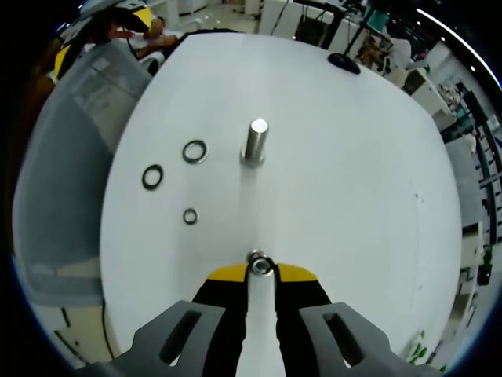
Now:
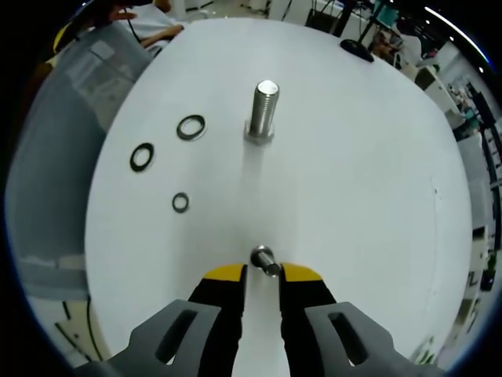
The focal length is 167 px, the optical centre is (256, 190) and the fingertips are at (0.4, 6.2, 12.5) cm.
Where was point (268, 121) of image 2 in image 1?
[260, 150]
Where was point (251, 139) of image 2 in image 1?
[246, 163]
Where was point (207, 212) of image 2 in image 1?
[212, 223]
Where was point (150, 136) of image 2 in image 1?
[157, 158]
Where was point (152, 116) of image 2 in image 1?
[158, 139]
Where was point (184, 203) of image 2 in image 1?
[193, 217]
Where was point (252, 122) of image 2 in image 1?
[246, 149]
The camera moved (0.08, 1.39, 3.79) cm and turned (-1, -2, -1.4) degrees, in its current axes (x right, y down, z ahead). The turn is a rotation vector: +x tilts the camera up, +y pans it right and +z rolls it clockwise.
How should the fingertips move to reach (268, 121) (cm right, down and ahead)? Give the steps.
In image 1: (260, 150)
Lens distortion: too large to triangulate
Estimated depth ≈ 14.0 cm
Right of the camera ≈ 1.0 cm
Down from the camera ≈ -6.2 cm
Offset = (right, down, depth) − fingertips = (1.0, -6.2, 14.0) − (0.4, 6.2, 12.5) = (0.6, -12.4, 1.5) cm
Between the fingers? no
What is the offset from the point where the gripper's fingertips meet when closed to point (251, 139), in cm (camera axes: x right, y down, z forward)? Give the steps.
In image 1: (246, 163)
Lens distortion: small
Without the rotation = (246, 163) rotated by (1, 2, 1.4) degrees = (253, 160)
Shift in y = 160 − 139 = 21 px
Pixels from centre = 160 − 190 = -30 px
Depth = (focal length × move down − pixels from centre × move ahead) / shift = (167 × 1.39 − (-30) × 3.79) / 21 = (232.13 − (-113.7)) / 21 = 345.83 / 21 = 16.5 cm
Right of the camera ≈ -0.6 cm
Down from the camera ≈ -5.3 cm
Offset = (right, down, depth) − fingertips = (-0.6, -5.3, 16.5) − (0.4, 6.2, 12.5) = (-1.0, -11.5, 4.0) cm
Between the fingers? no
